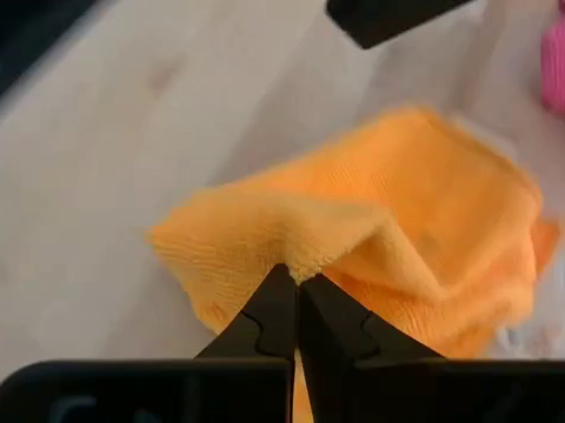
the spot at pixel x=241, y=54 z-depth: 21.0 cm
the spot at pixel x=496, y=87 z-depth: 24.2 cm
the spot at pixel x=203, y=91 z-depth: 19.7 cm
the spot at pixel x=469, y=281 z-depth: 15.2 cm
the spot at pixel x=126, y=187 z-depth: 17.1 cm
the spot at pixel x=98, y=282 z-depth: 15.4 cm
